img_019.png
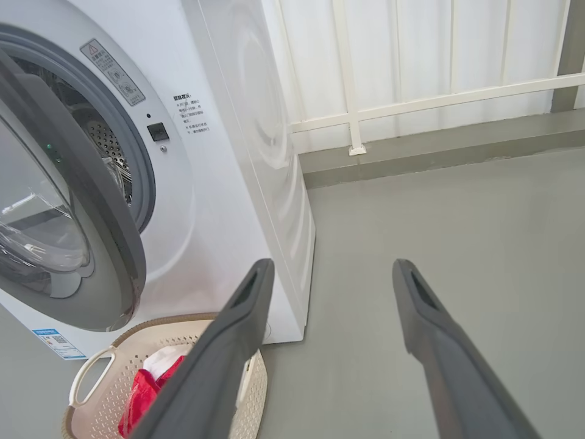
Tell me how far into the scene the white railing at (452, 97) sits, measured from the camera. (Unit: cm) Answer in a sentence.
It's about 119.2 centimetres away.
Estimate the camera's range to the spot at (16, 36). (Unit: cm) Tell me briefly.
Approximately 39.0 centimetres.
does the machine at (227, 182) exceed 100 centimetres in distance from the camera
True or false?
false
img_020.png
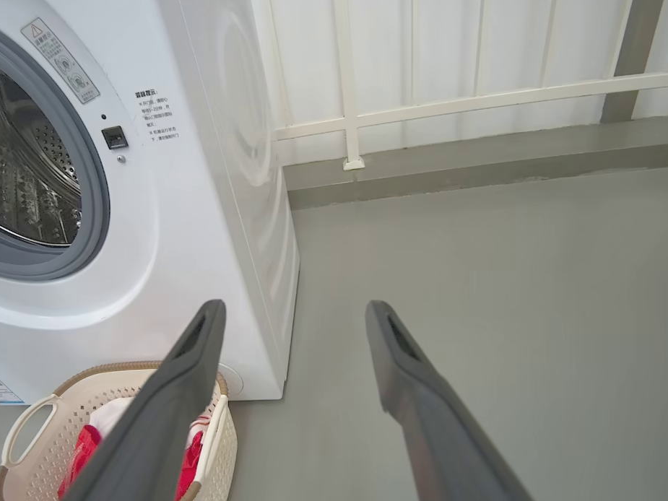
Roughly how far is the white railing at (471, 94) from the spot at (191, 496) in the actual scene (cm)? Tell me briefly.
approx 137.0 centimetres
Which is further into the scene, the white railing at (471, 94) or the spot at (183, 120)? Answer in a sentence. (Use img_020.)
The white railing at (471, 94) sits farther back.
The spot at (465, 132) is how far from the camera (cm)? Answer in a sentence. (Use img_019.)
It's about 126.9 centimetres away.
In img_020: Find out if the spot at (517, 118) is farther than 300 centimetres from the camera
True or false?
false
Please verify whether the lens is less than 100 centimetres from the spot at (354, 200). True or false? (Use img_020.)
false
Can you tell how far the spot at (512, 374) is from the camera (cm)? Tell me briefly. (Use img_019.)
45.1 centimetres, roughly.
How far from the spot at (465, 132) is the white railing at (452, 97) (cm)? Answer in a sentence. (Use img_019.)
They're about 17.4 centimetres apart.
